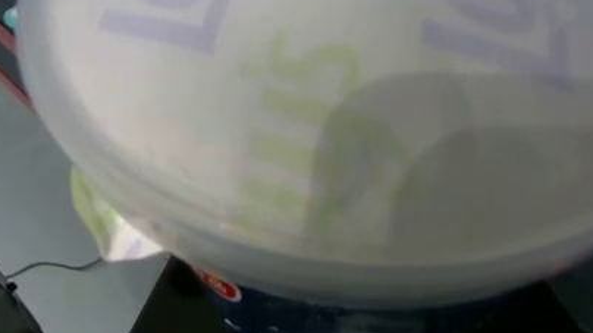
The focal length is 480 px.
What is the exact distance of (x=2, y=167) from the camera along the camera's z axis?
143.9cm

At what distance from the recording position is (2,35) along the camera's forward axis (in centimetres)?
105.5

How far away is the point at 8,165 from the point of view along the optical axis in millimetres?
1443

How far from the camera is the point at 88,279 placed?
49.92 inches
